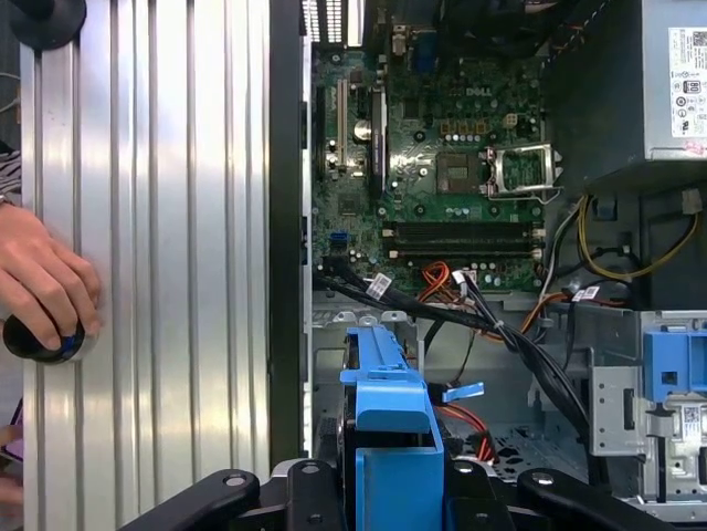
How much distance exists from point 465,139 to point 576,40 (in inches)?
4.99

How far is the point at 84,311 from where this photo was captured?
1.371 ft

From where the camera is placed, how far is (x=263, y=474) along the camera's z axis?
0.453 m

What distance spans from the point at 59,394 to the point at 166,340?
0.124 meters

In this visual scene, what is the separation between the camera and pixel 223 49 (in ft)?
1.508

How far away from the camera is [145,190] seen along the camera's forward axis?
453 mm

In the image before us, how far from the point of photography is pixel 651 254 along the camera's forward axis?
17.28 inches

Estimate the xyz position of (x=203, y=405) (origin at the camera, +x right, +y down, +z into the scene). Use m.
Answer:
(-0.152, 0.140, 0.452)

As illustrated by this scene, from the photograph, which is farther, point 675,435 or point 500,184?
point 500,184

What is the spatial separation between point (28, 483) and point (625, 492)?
0.551 m

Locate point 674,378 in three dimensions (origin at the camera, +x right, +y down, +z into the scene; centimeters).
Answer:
(21.5, 7.2, 28.8)

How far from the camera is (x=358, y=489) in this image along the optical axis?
4.08 inches

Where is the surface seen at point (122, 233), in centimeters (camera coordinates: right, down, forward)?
(-23.8, -3.8, 45.3)

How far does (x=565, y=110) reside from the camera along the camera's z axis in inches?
16.22

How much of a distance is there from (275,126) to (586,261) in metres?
0.316

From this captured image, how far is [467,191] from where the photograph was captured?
0.440 meters

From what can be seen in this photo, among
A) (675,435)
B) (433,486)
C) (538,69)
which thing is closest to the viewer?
(433,486)

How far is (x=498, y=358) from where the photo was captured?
17.99 inches

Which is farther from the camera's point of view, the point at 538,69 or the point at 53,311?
the point at 538,69

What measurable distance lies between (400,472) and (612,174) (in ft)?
1.099

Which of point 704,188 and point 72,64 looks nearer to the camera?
point 704,188

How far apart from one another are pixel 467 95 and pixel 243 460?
43.9cm

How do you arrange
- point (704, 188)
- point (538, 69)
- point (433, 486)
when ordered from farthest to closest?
point (538, 69), point (704, 188), point (433, 486)
